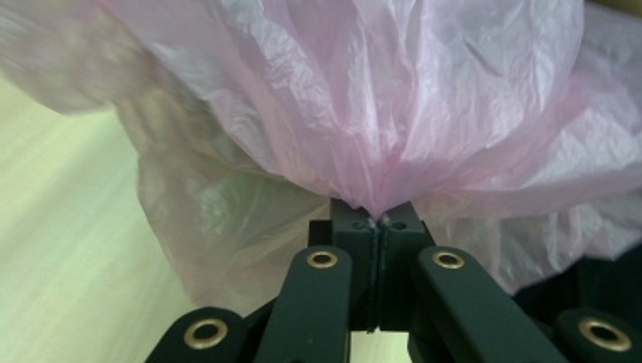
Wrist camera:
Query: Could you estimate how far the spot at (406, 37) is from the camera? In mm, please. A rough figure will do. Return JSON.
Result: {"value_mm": 117}
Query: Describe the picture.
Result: A black gripper pinches a thin, crumpled pink plastic bag above a pale wood-look surface.
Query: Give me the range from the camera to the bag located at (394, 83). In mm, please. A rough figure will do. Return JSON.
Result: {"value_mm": 113}
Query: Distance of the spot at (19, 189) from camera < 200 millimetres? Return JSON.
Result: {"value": false}
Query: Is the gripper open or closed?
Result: The gripper is closed, pinching thin plastic.
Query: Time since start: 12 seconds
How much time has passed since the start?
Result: 12 seconds
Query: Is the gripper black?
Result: Yes, it's black.
